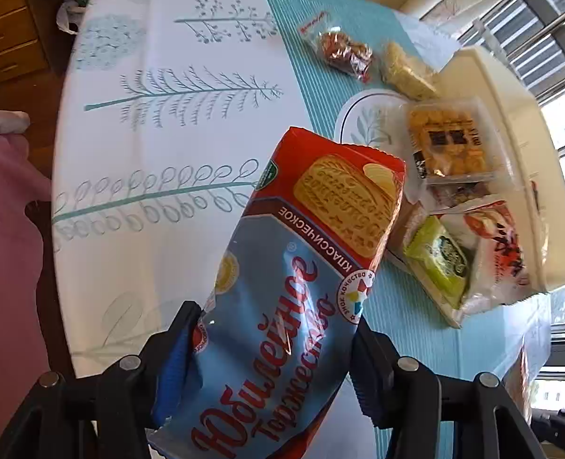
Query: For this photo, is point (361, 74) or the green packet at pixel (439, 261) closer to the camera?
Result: green packet at pixel (439, 261)
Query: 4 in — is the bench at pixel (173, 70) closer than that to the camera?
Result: No
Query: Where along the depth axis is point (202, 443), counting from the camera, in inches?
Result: 3.2
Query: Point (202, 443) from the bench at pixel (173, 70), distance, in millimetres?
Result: 254
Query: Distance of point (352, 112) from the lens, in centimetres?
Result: 26.0
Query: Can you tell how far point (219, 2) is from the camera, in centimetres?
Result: 24.4
